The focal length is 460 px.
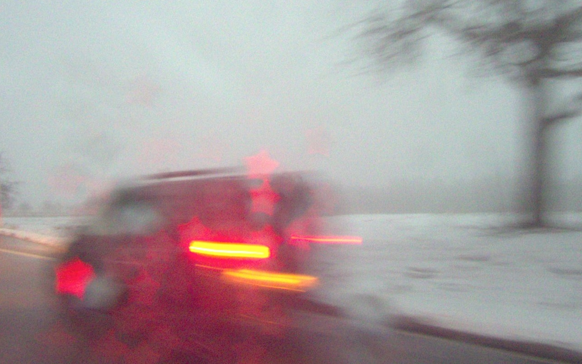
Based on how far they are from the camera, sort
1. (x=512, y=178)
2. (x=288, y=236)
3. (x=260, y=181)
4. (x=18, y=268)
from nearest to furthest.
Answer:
(x=288, y=236), (x=260, y=181), (x=512, y=178), (x=18, y=268)

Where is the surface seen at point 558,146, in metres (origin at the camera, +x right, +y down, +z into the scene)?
(5.28, -0.68, 9.04)

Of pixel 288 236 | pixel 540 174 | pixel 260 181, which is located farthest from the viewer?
pixel 540 174

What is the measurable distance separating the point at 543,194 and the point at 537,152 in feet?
2.78

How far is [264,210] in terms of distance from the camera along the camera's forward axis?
3699 millimetres

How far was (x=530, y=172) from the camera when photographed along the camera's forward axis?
916 centimetres

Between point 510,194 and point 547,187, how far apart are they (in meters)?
0.67

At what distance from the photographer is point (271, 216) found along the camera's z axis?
12.3 feet

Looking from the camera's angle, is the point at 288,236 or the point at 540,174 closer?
the point at 288,236

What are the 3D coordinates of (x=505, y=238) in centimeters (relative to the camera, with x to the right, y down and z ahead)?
(411, 106, 868)

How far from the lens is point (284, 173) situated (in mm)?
3687

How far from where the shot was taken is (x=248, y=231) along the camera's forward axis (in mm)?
3636

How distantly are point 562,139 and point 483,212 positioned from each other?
6.77 feet

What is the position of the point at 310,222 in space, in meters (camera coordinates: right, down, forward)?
(0.15, 0.30, 3.52)

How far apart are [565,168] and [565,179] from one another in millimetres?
232

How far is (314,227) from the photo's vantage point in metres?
3.61

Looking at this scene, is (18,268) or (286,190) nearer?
(286,190)

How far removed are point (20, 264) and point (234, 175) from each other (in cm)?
1074

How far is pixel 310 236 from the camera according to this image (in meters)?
3.55

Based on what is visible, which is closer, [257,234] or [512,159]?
[257,234]

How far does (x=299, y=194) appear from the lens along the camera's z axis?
11.9 ft

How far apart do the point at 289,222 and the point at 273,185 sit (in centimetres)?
35

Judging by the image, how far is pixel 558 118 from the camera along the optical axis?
9.13 metres
